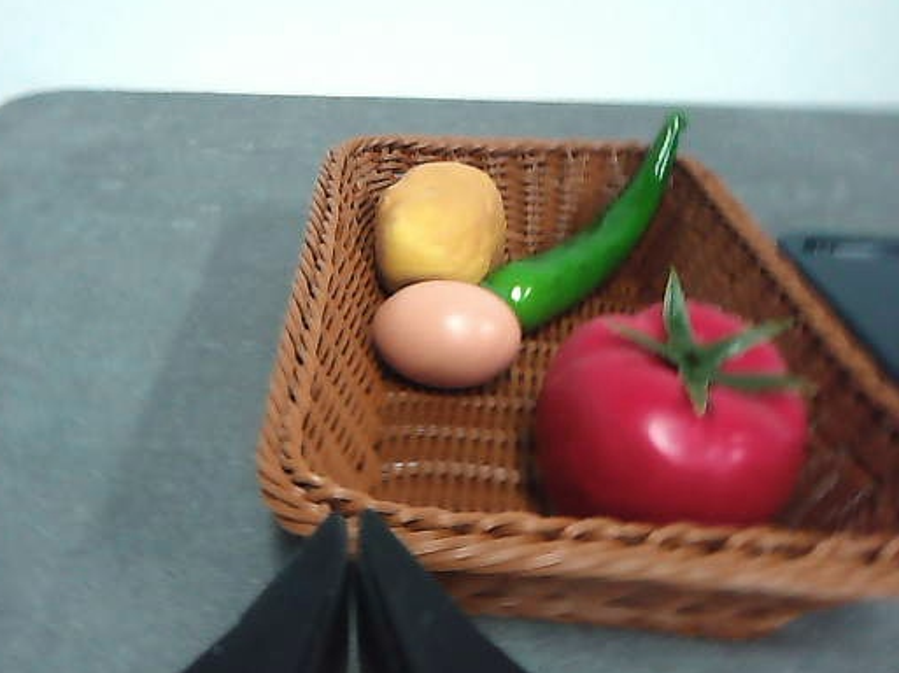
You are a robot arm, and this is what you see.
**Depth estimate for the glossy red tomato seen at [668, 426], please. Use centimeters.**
Close to 22.2 centimeters.

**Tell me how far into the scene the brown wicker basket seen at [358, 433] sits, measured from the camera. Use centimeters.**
Estimated at 28.6 centimeters.

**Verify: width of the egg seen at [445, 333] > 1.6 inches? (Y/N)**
Y

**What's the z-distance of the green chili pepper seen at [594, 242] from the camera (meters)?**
It's about 0.381 meters away.

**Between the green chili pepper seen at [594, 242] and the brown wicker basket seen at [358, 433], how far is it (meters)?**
Approximately 0.169 meters.

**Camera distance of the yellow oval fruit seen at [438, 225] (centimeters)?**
Maybe 34.8 centimeters.

